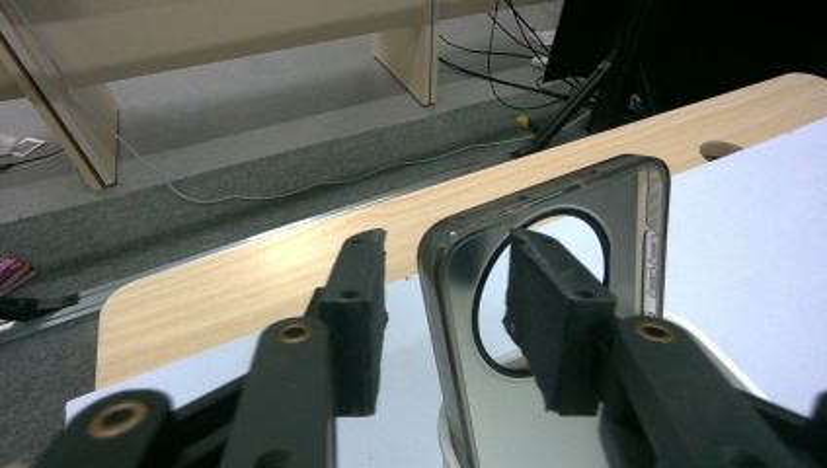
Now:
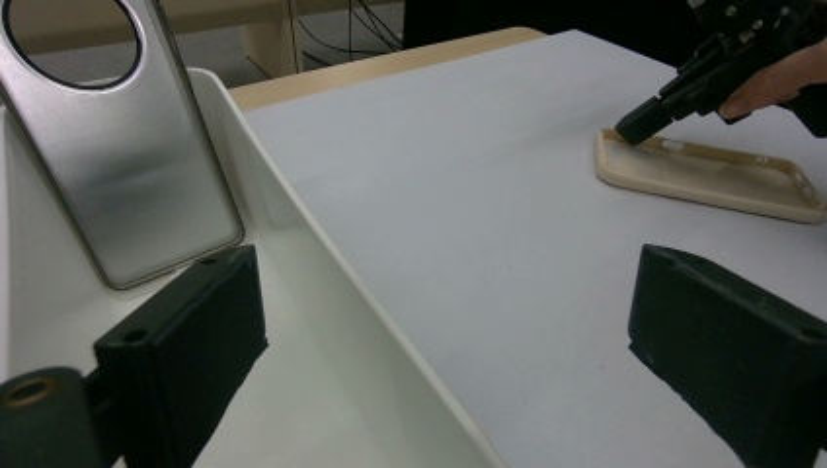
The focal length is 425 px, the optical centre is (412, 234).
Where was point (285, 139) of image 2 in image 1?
hidden
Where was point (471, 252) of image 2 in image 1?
out of view
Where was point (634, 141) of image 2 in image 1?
out of view
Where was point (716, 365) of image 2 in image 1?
on the gripper
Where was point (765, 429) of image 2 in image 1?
on the gripper
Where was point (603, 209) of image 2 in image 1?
out of view
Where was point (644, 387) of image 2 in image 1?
out of view
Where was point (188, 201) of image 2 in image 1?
out of view
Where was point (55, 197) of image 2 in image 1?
out of view
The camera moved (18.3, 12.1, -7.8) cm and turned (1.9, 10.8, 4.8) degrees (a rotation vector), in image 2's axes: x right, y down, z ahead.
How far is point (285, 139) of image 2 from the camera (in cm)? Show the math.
Match in image 1: hidden, so can't triangulate
Depth by eye ≈ 36.5 cm
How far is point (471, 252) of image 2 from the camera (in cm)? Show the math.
Match in image 1: out of view, so can't triangulate
Depth by eye ≈ 28.2 cm
